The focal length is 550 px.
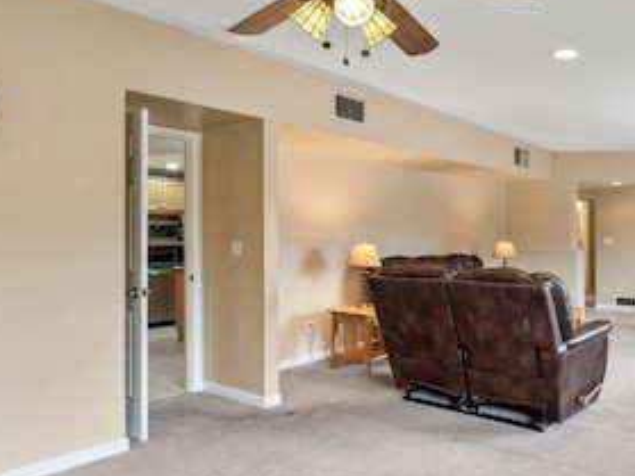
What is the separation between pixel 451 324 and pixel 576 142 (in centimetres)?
396

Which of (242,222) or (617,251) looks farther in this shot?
(617,251)

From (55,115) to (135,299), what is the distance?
107 centimetres

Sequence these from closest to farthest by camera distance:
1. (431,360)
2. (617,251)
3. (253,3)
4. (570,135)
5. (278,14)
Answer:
1. (278,14)
2. (253,3)
3. (431,360)
4. (570,135)
5. (617,251)

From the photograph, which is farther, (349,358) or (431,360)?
(349,358)

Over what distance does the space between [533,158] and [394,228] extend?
2.14 meters

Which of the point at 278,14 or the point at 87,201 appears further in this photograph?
the point at 87,201

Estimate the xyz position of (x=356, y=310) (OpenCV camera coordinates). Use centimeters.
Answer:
(41, 66, 505)

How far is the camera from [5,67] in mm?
3065

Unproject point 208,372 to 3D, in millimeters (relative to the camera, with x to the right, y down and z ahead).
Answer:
(-755, 1041, 4594)

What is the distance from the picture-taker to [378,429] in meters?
3.44

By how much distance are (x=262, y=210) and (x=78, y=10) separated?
1493 millimetres

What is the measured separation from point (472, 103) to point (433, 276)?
185cm

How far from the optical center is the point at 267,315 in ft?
13.2

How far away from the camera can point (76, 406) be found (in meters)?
3.29

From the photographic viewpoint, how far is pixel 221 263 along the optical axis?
441cm

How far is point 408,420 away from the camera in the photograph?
3.56m

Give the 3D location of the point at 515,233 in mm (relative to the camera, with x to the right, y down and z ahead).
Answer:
(2984, -67, 7750)

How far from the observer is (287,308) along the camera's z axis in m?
5.29

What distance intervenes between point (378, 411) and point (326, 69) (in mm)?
2451

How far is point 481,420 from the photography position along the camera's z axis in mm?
3452

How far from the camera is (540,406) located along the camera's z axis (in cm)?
315

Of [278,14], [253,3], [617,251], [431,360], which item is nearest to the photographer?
[278,14]
